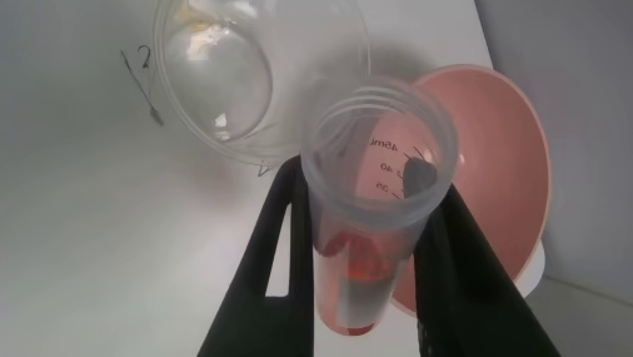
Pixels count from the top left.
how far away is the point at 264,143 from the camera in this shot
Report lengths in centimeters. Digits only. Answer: 25.5
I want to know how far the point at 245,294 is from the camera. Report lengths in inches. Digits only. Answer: 3.1
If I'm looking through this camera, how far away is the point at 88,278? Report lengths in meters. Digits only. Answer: 0.220
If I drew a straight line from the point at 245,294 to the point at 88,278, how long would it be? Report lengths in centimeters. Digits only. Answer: 18.2
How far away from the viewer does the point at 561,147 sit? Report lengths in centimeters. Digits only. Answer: 31.7
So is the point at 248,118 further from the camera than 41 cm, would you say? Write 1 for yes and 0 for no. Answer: 0
